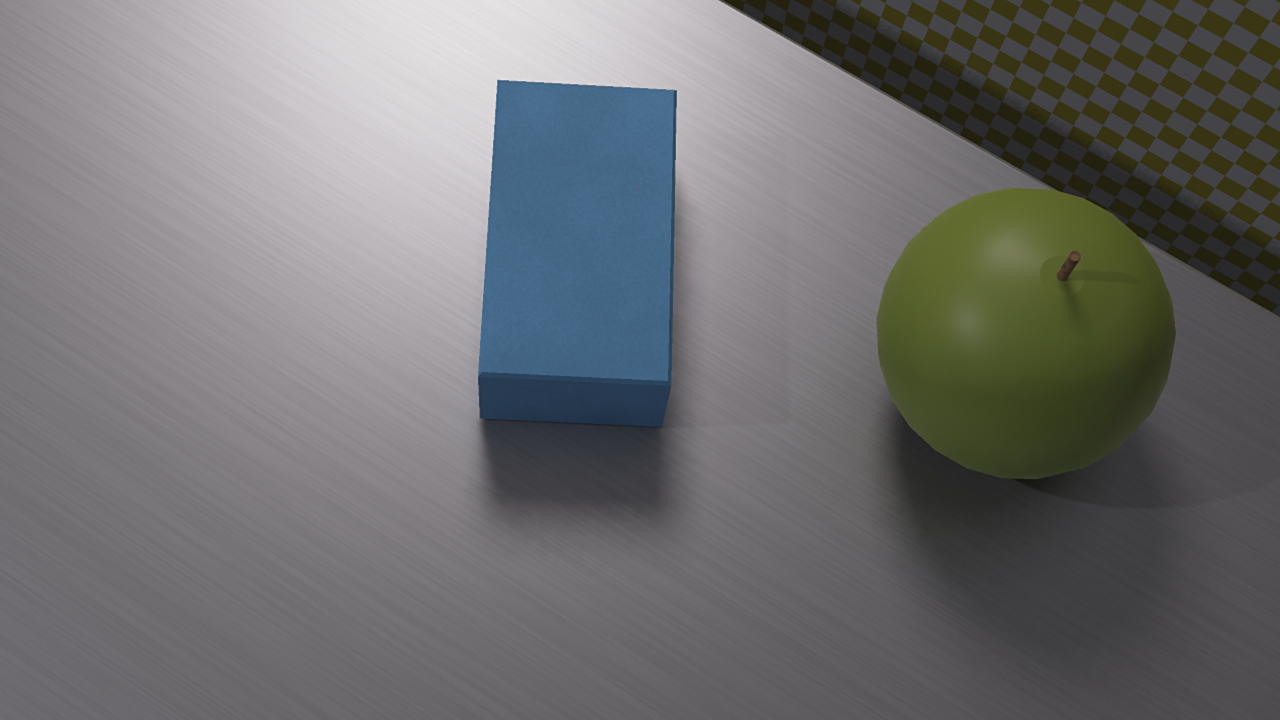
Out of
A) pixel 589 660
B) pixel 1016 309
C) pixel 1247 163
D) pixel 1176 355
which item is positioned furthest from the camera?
pixel 1247 163

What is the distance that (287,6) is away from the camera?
0.48 metres

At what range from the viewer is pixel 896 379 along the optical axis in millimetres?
411

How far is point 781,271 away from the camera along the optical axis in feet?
1.50

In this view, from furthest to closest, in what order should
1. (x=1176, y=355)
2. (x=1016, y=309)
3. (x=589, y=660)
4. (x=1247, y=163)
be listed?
1. (x=1247, y=163)
2. (x=1176, y=355)
3. (x=589, y=660)
4. (x=1016, y=309)

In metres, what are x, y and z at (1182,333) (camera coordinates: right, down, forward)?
(0.141, -0.007, 0.459)

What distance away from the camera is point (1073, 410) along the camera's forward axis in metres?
0.39

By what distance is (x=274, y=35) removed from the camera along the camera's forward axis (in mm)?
475

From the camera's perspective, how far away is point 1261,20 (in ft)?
2.51

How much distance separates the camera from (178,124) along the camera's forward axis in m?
0.46

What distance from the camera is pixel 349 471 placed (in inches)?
16.89

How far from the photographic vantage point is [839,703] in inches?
16.35

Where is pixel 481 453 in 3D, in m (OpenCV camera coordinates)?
(-0.039, 0.023, 0.433)

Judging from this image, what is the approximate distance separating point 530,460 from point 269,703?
8.4 centimetres

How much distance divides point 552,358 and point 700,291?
0.06 meters

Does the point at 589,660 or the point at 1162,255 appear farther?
the point at 1162,255

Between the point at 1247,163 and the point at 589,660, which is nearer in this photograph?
the point at 589,660

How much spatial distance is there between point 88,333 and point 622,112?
0.14 metres

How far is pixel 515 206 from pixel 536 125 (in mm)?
23

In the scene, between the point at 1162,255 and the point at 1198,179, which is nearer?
the point at 1162,255

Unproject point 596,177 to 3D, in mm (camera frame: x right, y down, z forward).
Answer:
(-11, -45, 432)

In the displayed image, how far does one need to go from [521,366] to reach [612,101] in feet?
0.25
